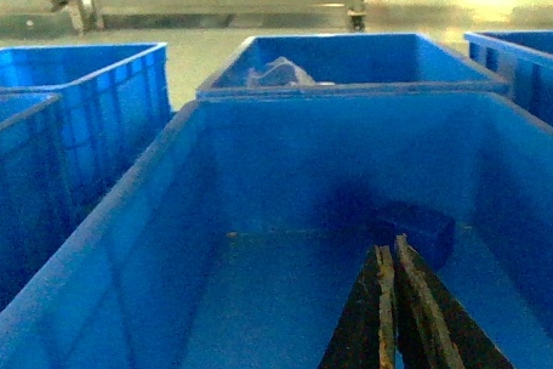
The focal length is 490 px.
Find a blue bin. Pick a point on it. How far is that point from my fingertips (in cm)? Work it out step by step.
Where the fingertips would meet: at (388, 264), depth ~ 10.0 cm
Blue bin: at (440, 64), depth ~ 78.0 cm
Forward = object depth - fingertip depth = 78.0 - 10.0 = 68.0 cm
Right of the fingertips ~ 14.2 cm
Down from the fingertips ~ -16.6 cm
Total distance = sqrt(forward**2 + right**2 + down**2) = sqrt(68.0**2 + 14.2**2 + (-16.6)**2) = 71.4 cm
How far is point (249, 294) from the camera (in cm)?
45.4
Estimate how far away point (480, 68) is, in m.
0.622
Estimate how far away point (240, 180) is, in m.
0.522
